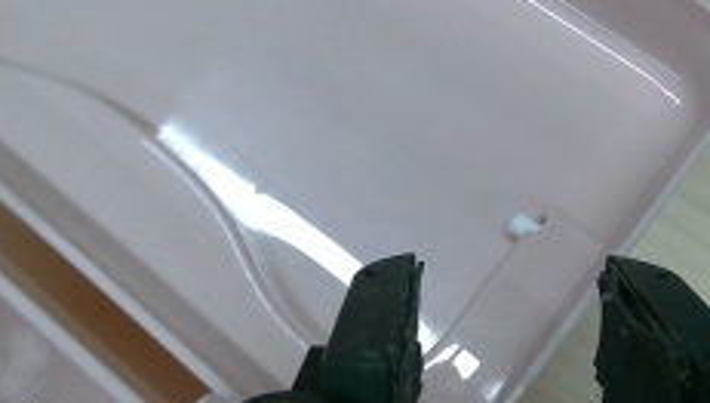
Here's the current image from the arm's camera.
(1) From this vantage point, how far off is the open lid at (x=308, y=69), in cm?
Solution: Approximately 20 cm.
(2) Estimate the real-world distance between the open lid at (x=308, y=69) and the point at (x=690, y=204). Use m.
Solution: About 0.16 m.
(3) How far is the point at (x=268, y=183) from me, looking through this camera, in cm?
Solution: 18 cm.
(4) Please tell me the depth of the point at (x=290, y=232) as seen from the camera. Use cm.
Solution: 17 cm, roughly.
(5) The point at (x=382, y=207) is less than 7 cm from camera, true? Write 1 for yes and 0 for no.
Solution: 0
